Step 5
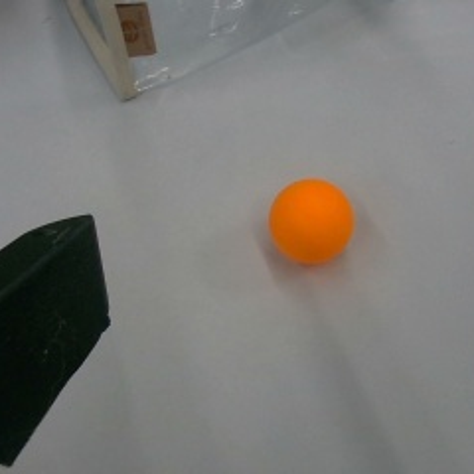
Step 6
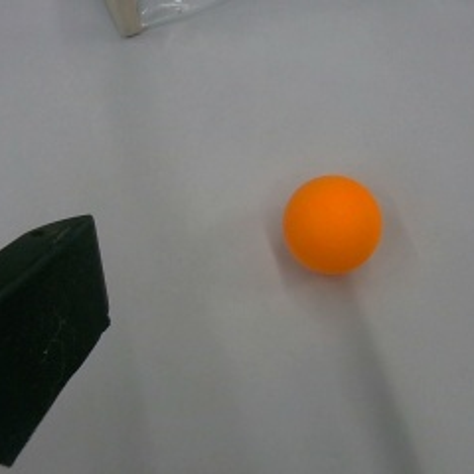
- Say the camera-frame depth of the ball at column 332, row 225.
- I'd estimate 16.1 centimetres.
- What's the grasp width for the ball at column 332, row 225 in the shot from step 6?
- The ball at column 332, row 225 in the shot from step 6: about 3.9 centimetres.
